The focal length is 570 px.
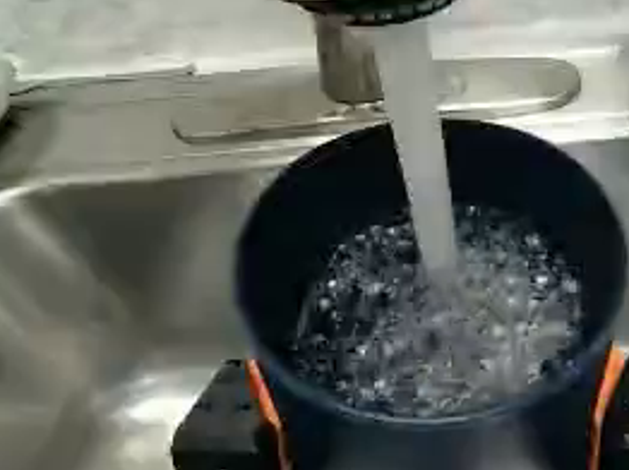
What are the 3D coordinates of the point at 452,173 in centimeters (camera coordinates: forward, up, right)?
(14.0, 1.5, 3.4)

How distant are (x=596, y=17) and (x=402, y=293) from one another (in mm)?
338

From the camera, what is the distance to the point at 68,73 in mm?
484

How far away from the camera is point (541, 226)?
0.129 meters

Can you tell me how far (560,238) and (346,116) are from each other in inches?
9.33

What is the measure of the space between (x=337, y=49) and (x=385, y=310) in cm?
22.1

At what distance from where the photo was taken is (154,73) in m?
0.462

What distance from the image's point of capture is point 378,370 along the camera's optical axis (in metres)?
0.128

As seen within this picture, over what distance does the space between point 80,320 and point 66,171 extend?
12.4 centimetres

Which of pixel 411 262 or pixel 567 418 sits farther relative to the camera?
pixel 411 262

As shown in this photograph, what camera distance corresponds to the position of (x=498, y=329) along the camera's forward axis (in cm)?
12.5

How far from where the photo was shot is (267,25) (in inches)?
16.84

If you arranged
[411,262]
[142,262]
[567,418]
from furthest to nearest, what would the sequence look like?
[142,262] → [411,262] → [567,418]

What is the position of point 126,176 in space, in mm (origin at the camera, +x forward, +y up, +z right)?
(386, 36, -112)

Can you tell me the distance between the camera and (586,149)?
303mm

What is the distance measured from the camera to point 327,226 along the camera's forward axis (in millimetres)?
142

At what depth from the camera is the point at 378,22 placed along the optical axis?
107 millimetres

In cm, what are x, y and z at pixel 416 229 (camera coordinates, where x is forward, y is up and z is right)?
(14.0, 0.1, 2.5)

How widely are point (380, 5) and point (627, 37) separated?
13.10 inches

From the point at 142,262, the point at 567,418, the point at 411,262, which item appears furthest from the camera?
the point at 142,262

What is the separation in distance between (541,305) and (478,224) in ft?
0.088
